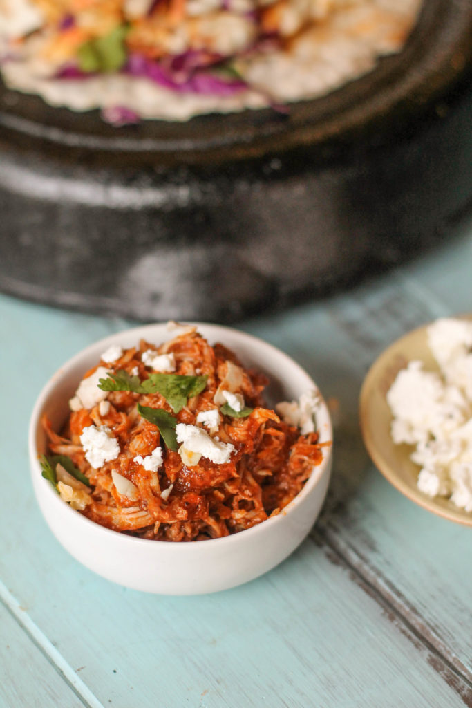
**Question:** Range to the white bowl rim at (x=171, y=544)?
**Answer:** Around 37.0 centimeters.

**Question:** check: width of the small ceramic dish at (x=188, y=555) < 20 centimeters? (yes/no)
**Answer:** Yes.

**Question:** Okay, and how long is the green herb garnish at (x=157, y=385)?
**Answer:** Around 3.5 centimeters.

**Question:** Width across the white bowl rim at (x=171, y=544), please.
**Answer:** Around 10.2 centimeters.

